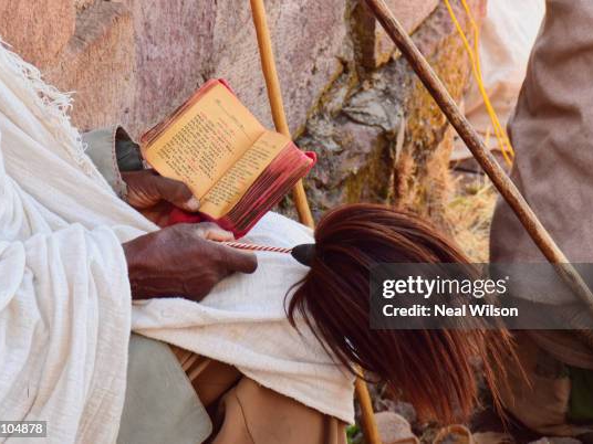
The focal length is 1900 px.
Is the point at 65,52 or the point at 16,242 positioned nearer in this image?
the point at 16,242

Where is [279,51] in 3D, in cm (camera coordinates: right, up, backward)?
(-5, 54, -603)

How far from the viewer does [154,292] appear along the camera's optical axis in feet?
10.7

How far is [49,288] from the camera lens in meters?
3.08

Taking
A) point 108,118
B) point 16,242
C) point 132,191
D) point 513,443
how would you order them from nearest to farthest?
point 16,242, point 132,191, point 108,118, point 513,443

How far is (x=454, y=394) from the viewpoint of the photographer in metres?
3.20

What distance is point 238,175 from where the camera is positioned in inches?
147

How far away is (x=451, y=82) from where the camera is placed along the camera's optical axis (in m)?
7.73

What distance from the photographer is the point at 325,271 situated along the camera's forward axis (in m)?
3.22

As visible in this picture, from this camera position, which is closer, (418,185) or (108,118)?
(108,118)

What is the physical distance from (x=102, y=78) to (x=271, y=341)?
4.74 feet

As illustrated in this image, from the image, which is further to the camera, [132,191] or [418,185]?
[418,185]

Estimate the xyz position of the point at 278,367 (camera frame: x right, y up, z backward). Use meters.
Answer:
(-0.03, -0.24, -3.15)

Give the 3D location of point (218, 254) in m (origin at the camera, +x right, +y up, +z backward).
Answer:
(-0.14, -0.06, -3.29)

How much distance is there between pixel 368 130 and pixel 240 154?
288 cm

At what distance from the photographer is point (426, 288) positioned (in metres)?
3.15

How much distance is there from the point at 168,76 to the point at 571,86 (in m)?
1.07

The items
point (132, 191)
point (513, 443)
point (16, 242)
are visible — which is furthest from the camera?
point (513, 443)

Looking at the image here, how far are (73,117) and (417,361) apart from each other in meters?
1.47

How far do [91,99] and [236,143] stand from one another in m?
0.69

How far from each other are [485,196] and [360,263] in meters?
5.37

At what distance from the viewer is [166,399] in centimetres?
314

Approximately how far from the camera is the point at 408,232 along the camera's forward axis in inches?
128
